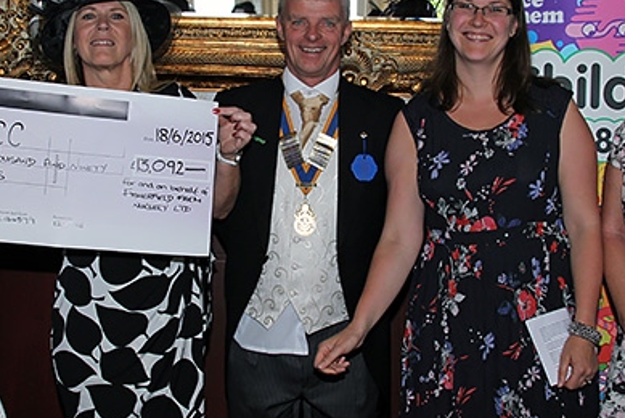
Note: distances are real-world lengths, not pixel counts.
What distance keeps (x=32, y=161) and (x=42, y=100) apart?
0.52 feet

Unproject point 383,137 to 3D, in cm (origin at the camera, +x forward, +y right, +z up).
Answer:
(241, 19, 20)

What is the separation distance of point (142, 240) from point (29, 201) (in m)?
0.30

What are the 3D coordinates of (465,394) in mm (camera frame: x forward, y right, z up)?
(2226, 385, -471)

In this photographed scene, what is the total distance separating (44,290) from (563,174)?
171 centimetres

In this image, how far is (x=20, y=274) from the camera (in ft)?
9.35

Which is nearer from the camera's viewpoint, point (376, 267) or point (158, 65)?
point (376, 267)

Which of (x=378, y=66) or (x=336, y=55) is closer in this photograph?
(x=336, y=55)

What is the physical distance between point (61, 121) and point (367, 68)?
43.9 inches

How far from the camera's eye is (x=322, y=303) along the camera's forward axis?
234 centimetres

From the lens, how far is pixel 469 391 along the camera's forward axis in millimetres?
2223

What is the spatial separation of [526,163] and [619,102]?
75cm

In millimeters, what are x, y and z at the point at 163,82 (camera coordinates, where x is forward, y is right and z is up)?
(2587, -454, 384)

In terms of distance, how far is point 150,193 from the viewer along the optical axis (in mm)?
2202

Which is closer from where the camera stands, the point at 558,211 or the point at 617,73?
the point at 558,211

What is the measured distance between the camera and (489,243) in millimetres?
2205

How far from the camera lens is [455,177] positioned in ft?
7.26

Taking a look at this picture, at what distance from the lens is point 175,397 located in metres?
2.34

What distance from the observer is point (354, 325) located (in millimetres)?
2226

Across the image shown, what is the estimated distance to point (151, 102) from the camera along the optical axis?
7.18 ft

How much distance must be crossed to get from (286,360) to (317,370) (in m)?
0.10
